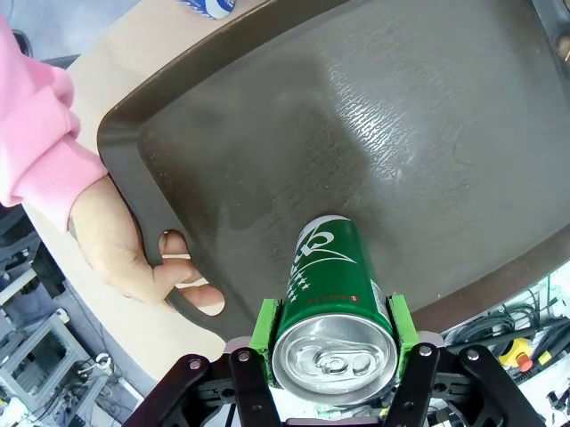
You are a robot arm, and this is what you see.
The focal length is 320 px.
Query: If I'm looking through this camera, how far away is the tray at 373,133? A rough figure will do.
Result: about 0.22 m
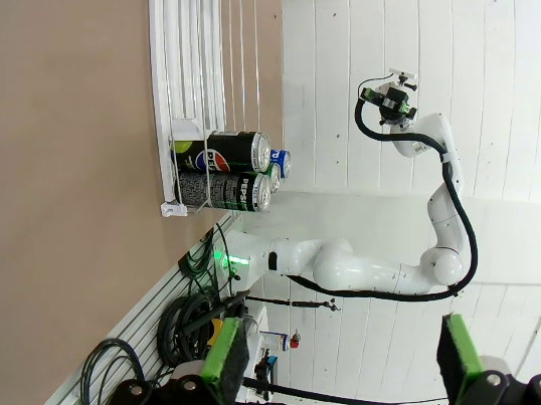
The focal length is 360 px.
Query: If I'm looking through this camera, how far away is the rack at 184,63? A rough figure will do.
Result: about 0.52 m
